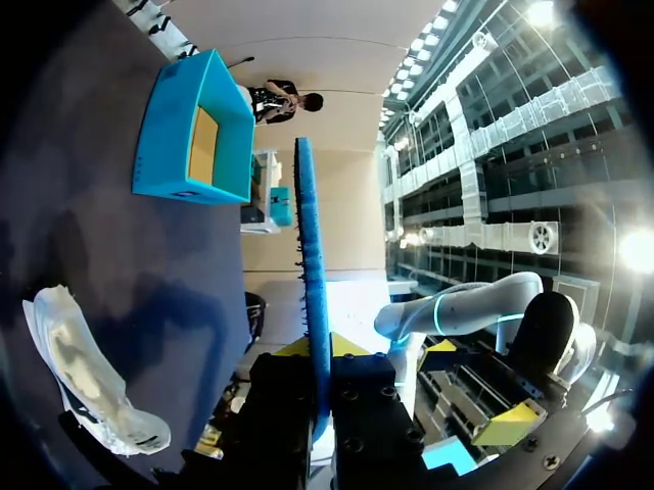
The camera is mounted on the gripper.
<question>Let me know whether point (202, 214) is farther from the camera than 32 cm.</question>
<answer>Yes</answer>
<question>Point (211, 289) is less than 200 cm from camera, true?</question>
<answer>Yes</answer>
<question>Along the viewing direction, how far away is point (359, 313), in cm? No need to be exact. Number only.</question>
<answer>197</answer>
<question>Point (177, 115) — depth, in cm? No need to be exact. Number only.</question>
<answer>26</answer>
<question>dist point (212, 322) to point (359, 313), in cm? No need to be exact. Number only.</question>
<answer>157</answer>
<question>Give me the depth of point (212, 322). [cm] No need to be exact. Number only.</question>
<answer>61</answer>
